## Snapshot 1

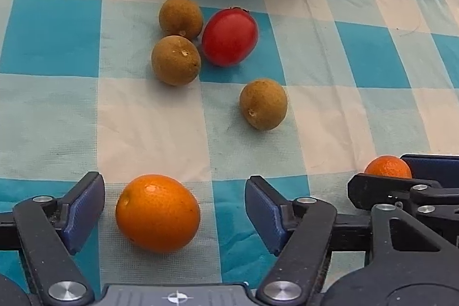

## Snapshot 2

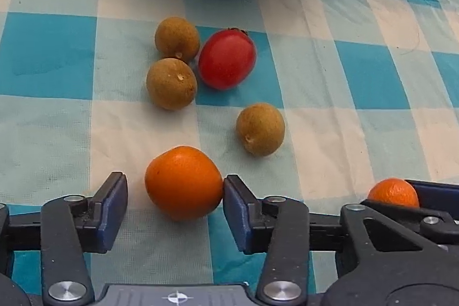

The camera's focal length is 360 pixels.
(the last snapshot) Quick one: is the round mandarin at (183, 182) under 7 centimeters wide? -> Yes.
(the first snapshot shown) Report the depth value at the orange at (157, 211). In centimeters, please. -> Measured from the camera, the orange at (157, 211) is 14 centimeters away.
